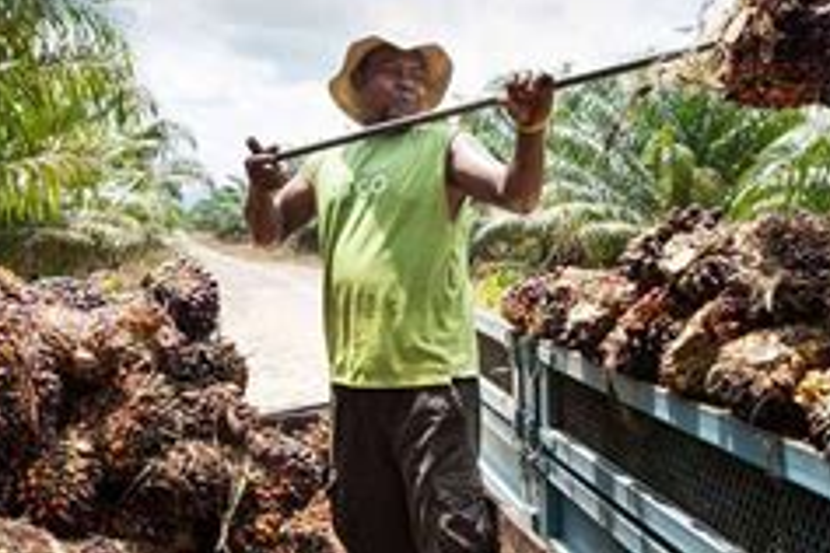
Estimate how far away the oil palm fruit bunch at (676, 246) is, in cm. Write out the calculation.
Endpoints: (627, 278), (720, 211)
Actual span ≈ 28.3 cm
Apparent span = √((720 − 627)² + (278 − 211)²) = 115 px
Focal length ≈ 1080 px
Distance from the camera = focal length × actual span ÷ apparent span = 1080 × 28.3 ÷ 115 = 265.8 cm
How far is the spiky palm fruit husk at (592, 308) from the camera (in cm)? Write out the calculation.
Endpoints: (621, 275), (568, 348)
Actual span ≈ 23.5 cm
Apparent span = √((621 − 568)² + (348 − 275)²) = 90 px
Distance from the camera = focal length × actual span ÷ apparent span = 1080 × 23.5 ÷ 90 = 282.0 cm
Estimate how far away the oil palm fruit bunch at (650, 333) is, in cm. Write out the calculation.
Endpoints: (670, 289), (618, 373)
Actual span ≈ 22.8 cm
Apparent span = √((670 − 618)² + (373 − 289)²) = 99 px
Distance from the camera = focal length × actual span ÷ apparent span = 1080 × 22.8 ÷ 99 = 248.7 cm
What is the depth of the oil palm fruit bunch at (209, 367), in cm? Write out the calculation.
Endpoints: (159, 364), (248, 372)
Actual span ≈ 33.0 cm
Apparent span = √((248 − 159)² + (372 − 364)²) = 89 px
Distance from the camera = focal length × actual span ÷ apparent span = 1080 × 33.0 ÷ 89 = 400.4 cm
